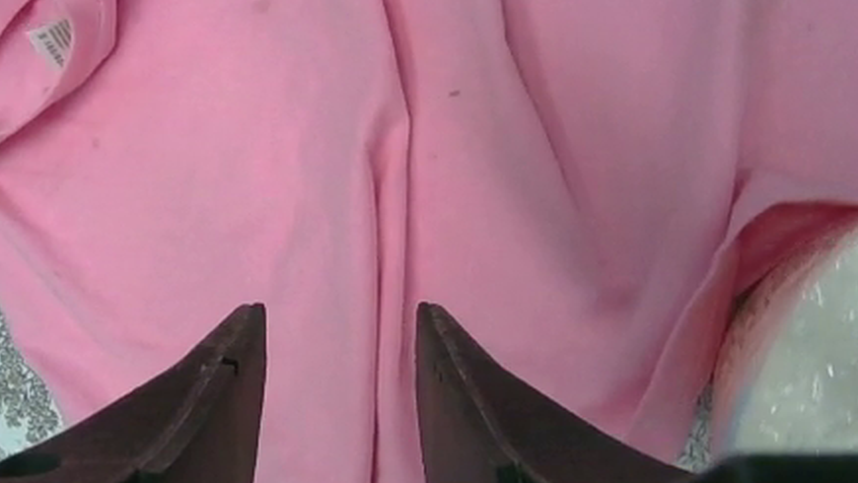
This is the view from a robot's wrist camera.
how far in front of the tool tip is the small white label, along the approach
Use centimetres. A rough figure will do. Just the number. 19
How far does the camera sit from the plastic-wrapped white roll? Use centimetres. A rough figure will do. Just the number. 13
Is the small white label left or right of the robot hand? left
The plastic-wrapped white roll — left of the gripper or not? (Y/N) N
